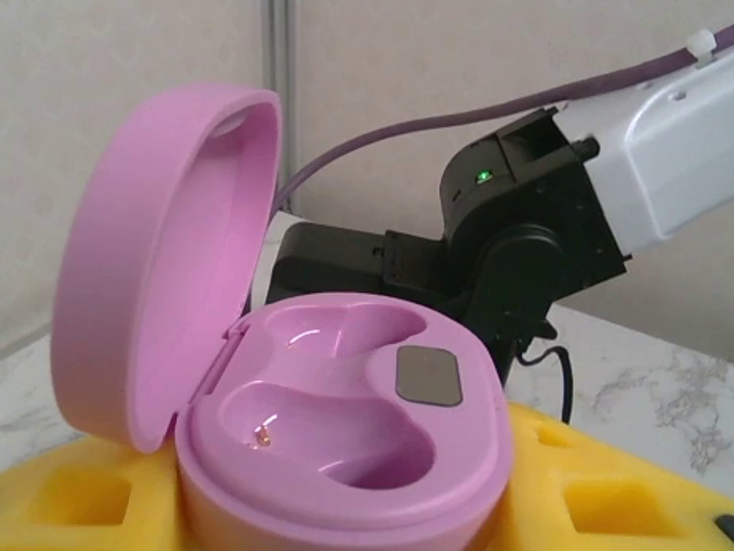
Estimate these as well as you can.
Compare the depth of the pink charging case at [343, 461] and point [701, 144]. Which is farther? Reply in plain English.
From the camera's viewpoint, the farther of the pink charging case at [343, 461] and point [701, 144] is point [701, 144].

